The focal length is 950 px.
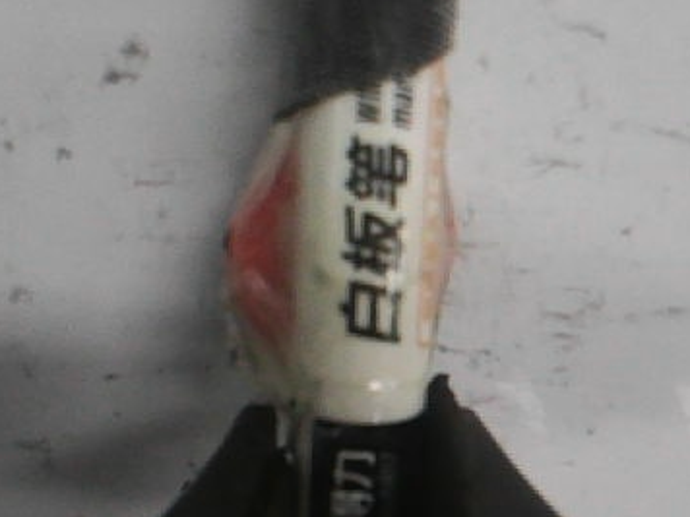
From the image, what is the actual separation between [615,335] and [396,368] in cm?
4.7

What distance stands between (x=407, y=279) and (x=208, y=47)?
41mm

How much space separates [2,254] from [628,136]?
0.09 meters

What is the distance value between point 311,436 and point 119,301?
0.144ft

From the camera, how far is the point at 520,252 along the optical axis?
0.449 feet

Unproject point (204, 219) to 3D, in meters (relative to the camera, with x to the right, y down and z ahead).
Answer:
(-0.020, -0.005, 0.135)

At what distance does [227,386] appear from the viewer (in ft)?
0.49

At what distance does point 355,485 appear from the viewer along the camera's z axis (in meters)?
0.11

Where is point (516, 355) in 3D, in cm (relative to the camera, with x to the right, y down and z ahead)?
(2.6, 1.5, 14.5)

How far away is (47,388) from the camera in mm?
149

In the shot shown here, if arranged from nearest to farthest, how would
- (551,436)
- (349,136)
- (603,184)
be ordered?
1. (349,136)
2. (603,184)
3. (551,436)

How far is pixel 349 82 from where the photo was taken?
110 millimetres

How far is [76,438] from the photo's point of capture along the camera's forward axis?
15.4 cm

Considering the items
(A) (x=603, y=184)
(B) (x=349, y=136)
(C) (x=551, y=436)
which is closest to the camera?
(B) (x=349, y=136)

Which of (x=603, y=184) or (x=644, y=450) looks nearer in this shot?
(x=603, y=184)

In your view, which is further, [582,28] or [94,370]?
[94,370]

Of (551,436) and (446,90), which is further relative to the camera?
(551,436)

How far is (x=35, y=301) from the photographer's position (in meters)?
0.14

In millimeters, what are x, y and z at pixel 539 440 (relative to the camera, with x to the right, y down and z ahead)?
(31, 29, 153)

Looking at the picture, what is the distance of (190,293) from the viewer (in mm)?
141

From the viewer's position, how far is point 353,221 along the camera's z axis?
0.364ft
